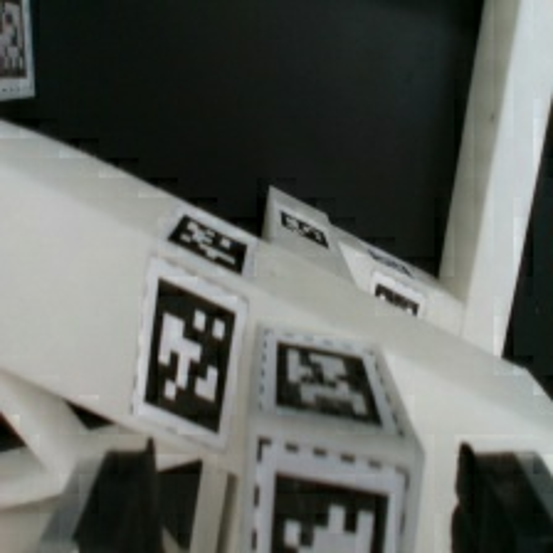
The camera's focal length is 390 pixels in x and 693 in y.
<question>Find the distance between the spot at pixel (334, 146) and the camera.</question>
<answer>about 19.3 centimeters</answer>
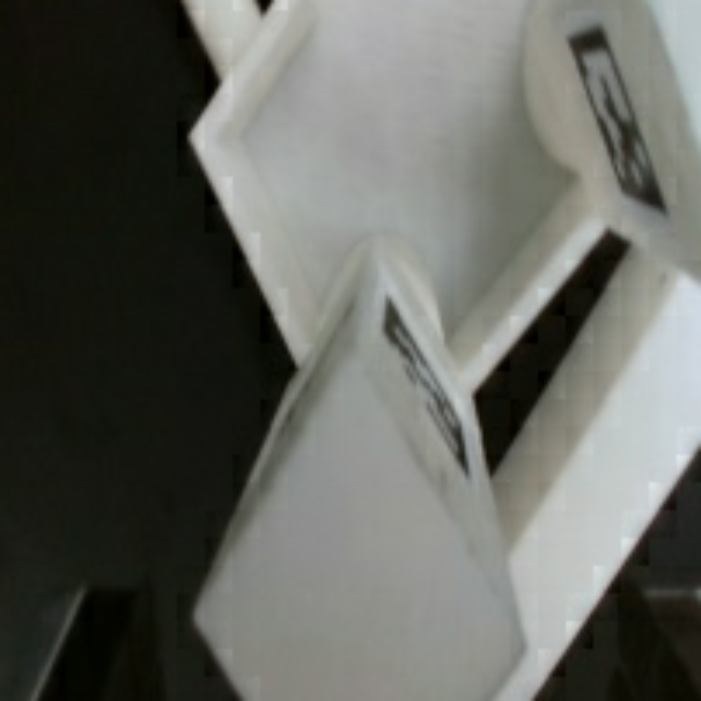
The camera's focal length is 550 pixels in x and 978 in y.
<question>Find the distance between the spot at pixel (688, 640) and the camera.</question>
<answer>about 7.1 centimeters</answer>
